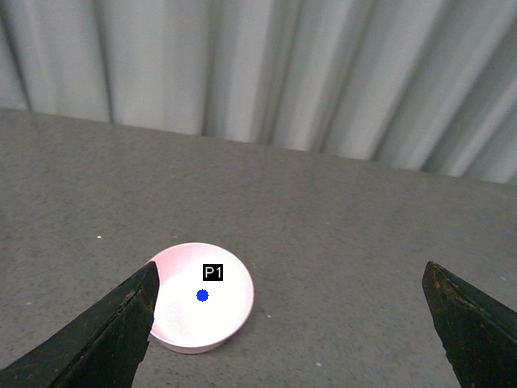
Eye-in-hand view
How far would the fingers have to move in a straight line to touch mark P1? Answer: Approx. 306 millimeters
